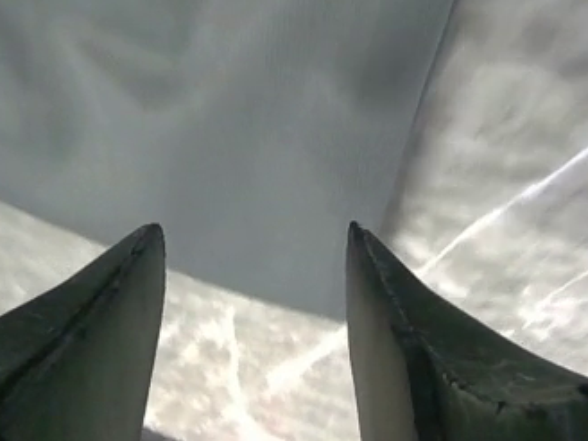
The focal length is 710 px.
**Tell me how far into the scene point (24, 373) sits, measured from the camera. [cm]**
7.6

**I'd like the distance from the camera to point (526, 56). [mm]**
168

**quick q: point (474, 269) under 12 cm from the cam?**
No

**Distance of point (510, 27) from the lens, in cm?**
16.4

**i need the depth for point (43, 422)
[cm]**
7.8

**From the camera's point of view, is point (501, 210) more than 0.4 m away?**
No

